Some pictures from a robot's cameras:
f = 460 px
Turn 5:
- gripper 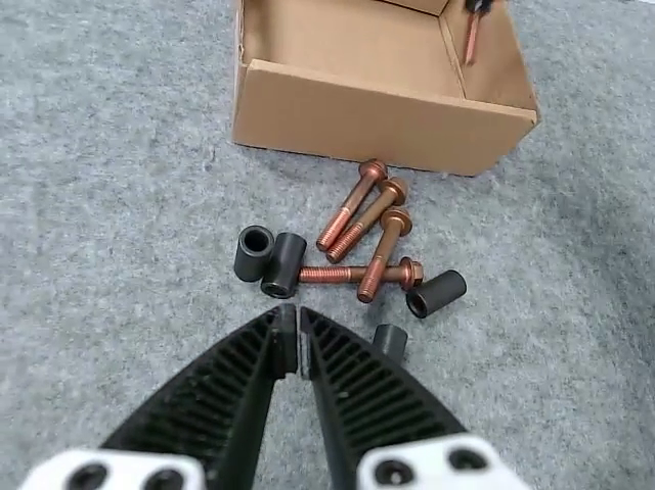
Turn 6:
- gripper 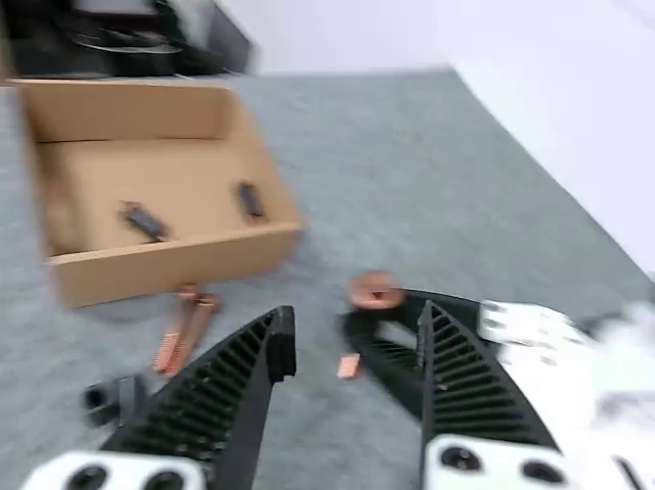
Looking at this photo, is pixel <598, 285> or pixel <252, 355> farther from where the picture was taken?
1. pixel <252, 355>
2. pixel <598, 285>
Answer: 2
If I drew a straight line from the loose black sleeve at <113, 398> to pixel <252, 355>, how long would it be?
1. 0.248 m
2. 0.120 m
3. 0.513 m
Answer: 1
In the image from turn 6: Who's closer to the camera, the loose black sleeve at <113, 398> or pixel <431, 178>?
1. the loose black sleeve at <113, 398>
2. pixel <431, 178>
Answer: 1
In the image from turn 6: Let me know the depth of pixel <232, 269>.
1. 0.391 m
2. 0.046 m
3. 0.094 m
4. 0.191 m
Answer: 1
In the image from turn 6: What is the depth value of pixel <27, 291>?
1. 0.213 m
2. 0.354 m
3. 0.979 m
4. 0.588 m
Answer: 2
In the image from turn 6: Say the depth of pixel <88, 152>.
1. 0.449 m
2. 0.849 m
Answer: 1
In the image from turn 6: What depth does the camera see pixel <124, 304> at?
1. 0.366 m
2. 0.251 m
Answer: 1
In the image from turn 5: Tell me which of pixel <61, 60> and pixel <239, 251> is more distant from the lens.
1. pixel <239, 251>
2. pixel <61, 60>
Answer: 2
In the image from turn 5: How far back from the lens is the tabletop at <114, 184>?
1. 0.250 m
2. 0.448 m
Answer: 1
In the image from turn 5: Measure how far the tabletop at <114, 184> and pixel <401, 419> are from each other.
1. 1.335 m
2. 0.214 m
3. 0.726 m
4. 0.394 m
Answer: 2
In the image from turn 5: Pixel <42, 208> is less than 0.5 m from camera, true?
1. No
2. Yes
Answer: 2
